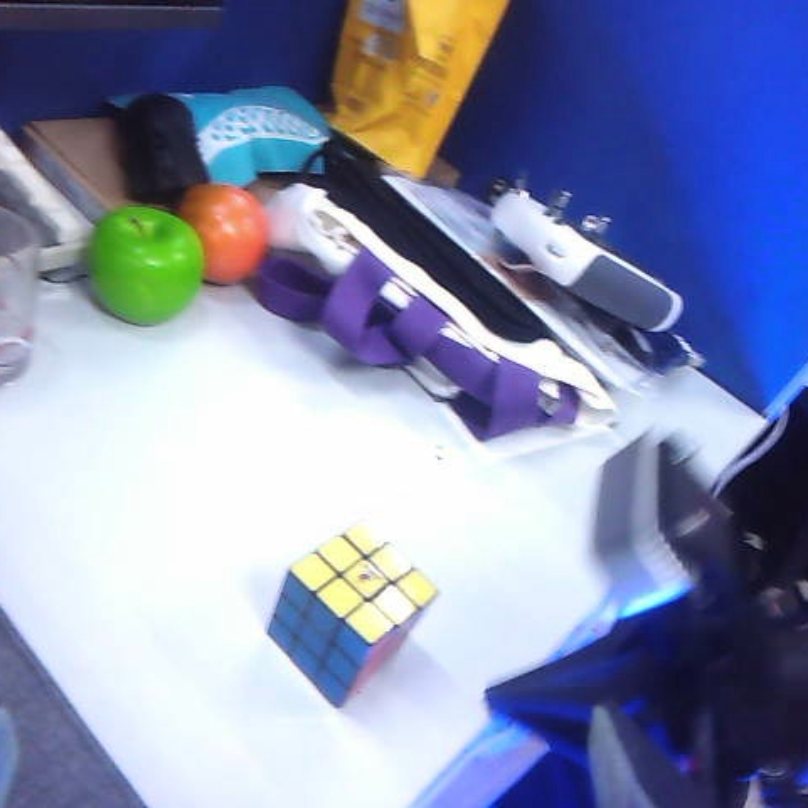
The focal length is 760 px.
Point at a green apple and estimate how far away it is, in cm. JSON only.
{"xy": [145, 253], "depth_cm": 51.5}
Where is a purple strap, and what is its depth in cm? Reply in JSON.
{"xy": [500, 399], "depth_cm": 55.1}
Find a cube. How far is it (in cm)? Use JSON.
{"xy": [354, 596], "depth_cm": 36.7}
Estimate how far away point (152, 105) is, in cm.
62.5
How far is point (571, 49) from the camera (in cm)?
74.6
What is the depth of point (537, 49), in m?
0.767
